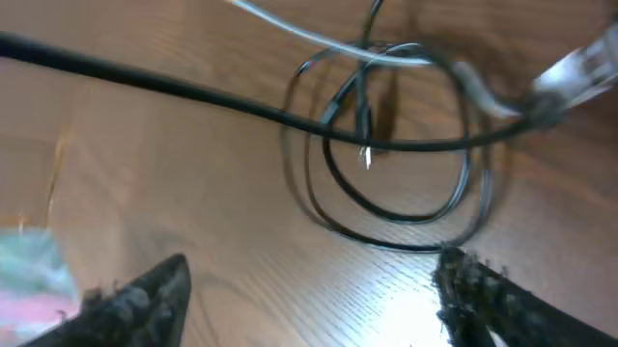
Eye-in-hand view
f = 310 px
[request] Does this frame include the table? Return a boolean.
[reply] True
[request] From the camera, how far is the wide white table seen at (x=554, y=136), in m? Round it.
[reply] Not in view
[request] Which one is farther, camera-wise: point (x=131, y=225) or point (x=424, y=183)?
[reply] point (x=131, y=225)
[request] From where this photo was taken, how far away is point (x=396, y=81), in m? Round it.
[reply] 0.22
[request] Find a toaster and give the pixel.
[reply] Not in frame
